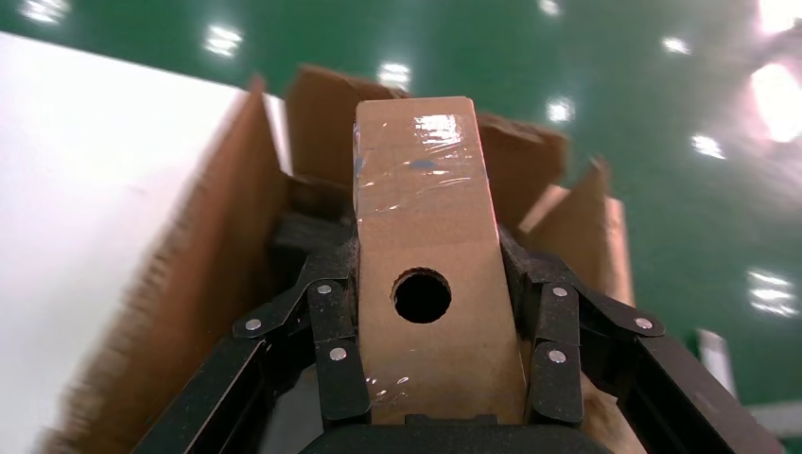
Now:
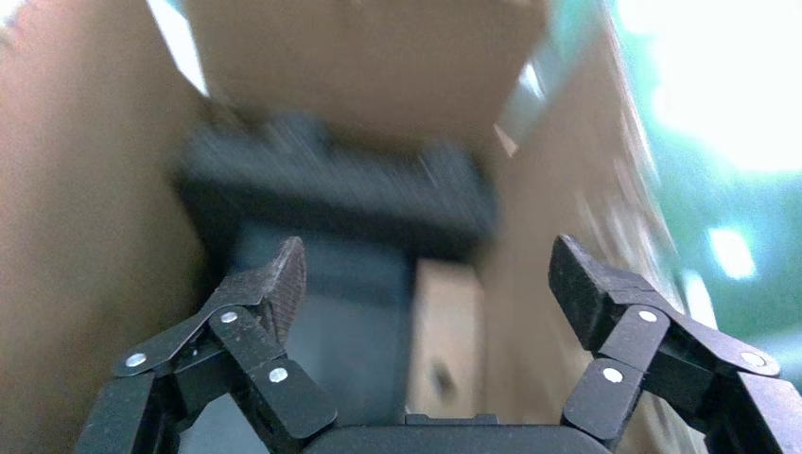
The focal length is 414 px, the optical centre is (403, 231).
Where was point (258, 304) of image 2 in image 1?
on the gripper
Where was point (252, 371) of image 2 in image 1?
on the gripper
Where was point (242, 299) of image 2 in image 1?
on the gripper
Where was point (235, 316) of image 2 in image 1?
on the gripper
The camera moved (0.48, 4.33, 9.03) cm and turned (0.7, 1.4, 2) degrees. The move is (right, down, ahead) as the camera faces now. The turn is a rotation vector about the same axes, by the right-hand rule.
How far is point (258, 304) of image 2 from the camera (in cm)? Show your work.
Match in image 1: it moves with the camera, so can't triangulate
Estimated depth ≈ 10.7 cm
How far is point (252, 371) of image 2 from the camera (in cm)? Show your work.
Match in image 1: it moves with the camera, so can't triangulate
Estimated depth ≈ 8.2 cm
